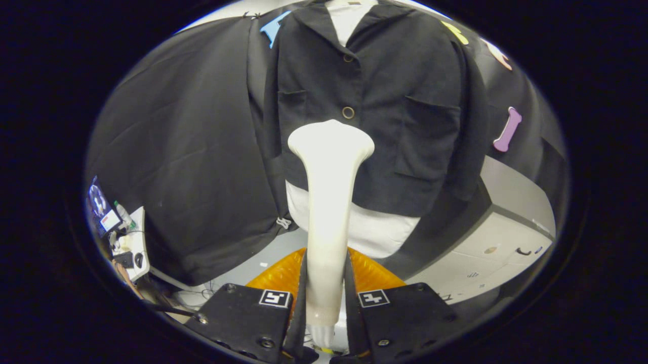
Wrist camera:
Taking depth into account, the round button at (348,112) and the white garment steamer at (329,202) are twenty centimetres apart.
Relative to the camera, the white mannequin torso at (375,230) sits at a depth of thirty-two centimetres.
From the lens, the surface at (267,203) is about one hundred twenty-six centimetres away.
When the white garment steamer at (329,202) and the surface at (404,107) are compared by camera distance, the farther is the surface at (404,107).
The camera's distance to the round button at (348,112) comes out to twenty-five centimetres.
When the surface at (262,229) and the surface at (420,193) are compared by camera distance, the farther is the surface at (262,229).
For the black buttoned jacket at (384,116) versus the surface at (273,193), closer to the camera is the black buttoned jacket at (384,116).
